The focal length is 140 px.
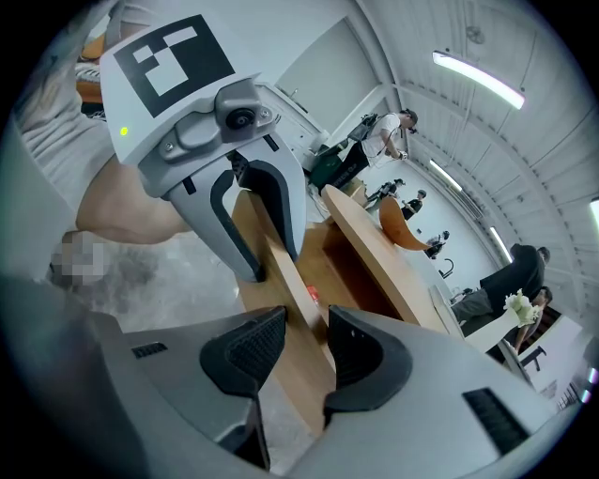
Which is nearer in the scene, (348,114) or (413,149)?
(348,114)

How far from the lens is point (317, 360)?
0.08 m

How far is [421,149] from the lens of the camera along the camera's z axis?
8.967 feet

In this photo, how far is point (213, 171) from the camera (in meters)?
0.10

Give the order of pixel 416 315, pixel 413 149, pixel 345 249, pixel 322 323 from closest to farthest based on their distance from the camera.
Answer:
pixel 322 323 < pixel 416 315 < pixel 345 249 < pixel 413 149

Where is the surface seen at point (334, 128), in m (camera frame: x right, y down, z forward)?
(0.685, -2.230, 2.353)

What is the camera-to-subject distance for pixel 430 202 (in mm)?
3262

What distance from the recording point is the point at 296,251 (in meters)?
0.13

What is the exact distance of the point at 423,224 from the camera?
11.213 feet

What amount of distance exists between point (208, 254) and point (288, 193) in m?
0.53

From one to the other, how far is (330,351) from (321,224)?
0.21 meters

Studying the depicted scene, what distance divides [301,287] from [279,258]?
0.03 meters

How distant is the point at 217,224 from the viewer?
0.356 feet

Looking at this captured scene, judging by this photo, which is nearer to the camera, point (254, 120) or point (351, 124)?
point (254, 120)

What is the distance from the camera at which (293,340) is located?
10.1 centimetres

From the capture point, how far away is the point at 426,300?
23.4cm

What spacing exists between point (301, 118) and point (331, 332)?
2059 mm

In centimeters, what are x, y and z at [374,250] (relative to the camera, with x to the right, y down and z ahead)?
(10.7, 1.6, 18.8)

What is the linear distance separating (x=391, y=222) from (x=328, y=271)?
28.0 centimetres

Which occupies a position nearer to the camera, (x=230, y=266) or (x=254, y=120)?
(x=254, y=120)

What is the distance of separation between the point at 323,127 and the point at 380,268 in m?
3.03

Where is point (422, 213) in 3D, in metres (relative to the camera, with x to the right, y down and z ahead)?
(3.748, -0.785, 3.431)

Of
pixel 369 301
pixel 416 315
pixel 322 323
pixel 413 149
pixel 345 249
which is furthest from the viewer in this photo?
pixel 413 149
